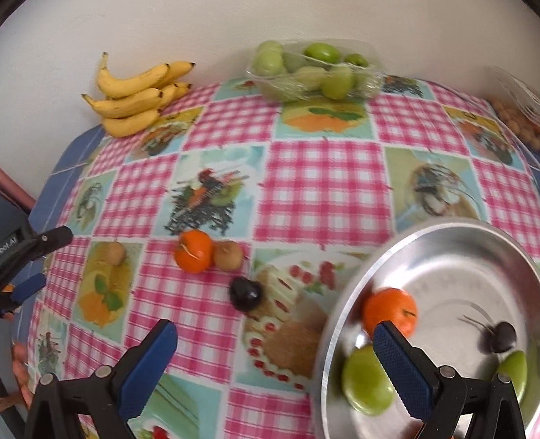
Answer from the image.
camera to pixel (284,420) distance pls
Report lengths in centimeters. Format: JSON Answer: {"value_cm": 12.8}
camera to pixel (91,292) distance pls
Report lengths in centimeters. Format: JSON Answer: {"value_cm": 22.4}
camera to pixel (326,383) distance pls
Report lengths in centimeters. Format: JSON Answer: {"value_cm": 11.4}
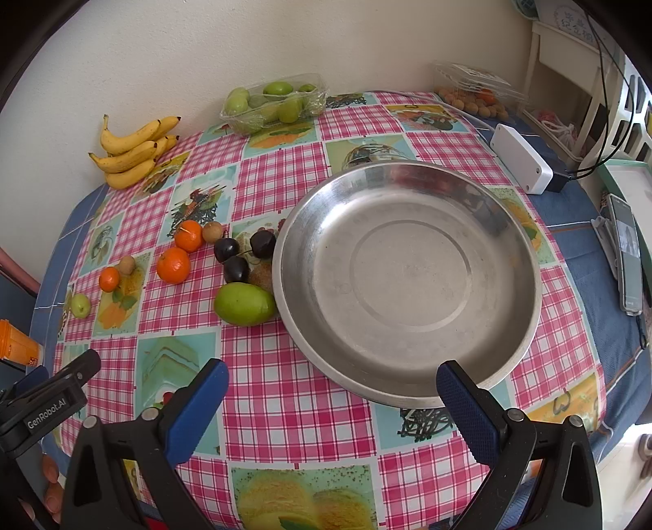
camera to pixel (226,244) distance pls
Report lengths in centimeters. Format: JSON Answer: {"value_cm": 23.4}
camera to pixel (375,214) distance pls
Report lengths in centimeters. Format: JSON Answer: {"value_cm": 24.9}
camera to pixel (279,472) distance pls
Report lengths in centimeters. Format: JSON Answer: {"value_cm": 15.4}
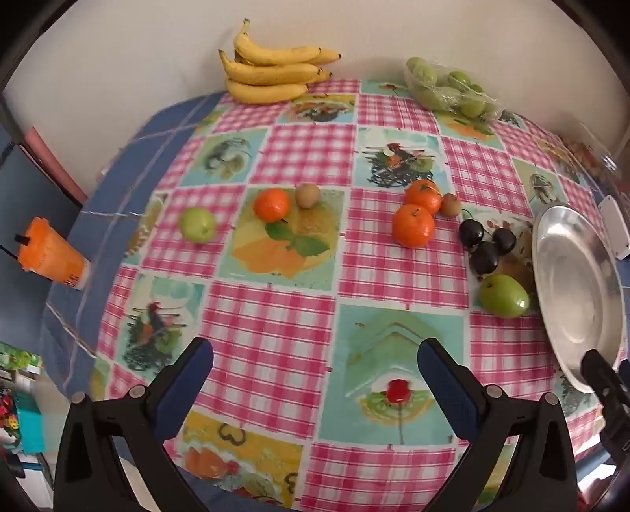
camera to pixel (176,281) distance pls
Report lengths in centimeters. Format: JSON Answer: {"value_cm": 23.5}
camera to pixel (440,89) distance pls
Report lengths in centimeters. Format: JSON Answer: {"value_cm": 25.5}
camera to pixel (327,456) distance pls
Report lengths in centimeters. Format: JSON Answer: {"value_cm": 15.2}
